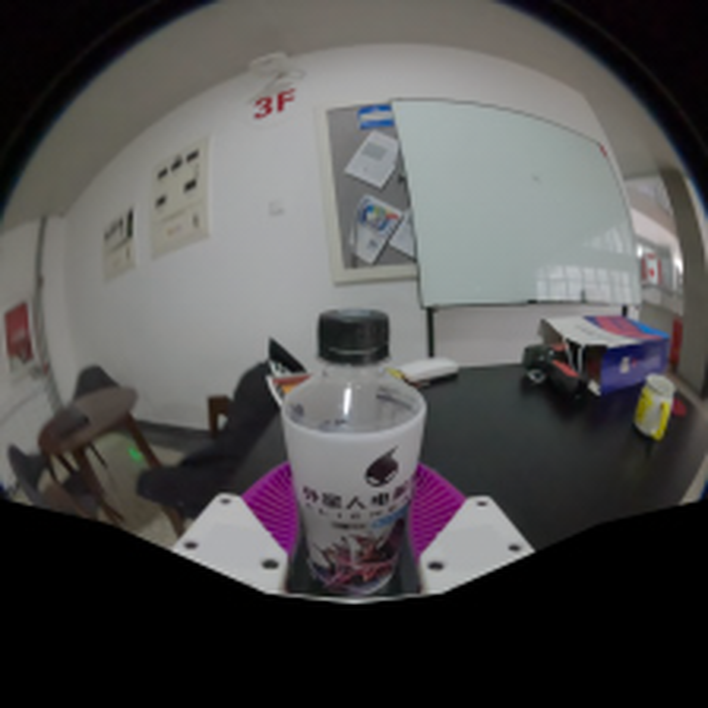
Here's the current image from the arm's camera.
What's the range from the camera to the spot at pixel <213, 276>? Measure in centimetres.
142 centimetres

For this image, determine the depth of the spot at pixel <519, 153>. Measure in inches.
28 inches

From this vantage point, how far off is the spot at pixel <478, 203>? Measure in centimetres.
80 centimetres

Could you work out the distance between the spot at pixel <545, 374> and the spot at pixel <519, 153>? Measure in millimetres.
909 millimetres

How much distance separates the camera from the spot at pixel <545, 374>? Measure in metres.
0.50 metres

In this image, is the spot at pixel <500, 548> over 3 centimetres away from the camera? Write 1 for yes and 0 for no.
1

